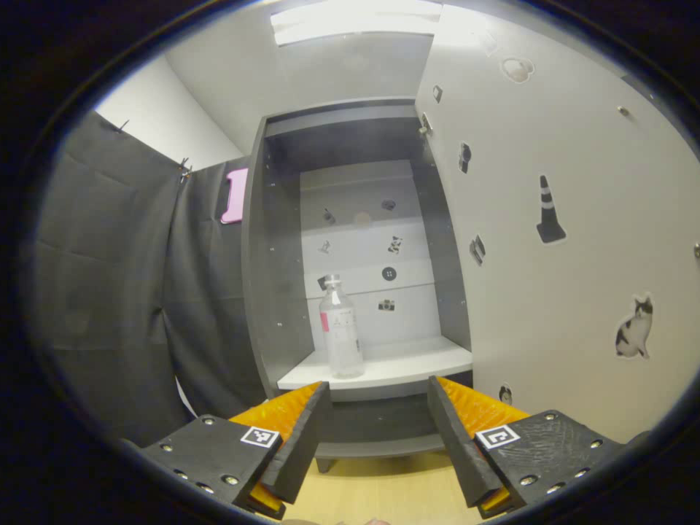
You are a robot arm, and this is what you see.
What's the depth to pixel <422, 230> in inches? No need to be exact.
26 inches
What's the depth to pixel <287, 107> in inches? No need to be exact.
73 inches
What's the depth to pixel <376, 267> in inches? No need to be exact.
26 inches
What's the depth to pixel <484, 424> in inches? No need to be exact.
3 inches
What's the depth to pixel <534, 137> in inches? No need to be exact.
5 inches
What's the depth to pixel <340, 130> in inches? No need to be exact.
19 inches
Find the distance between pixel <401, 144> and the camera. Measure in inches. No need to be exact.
23 inches
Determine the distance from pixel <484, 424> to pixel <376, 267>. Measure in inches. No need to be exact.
24 inches
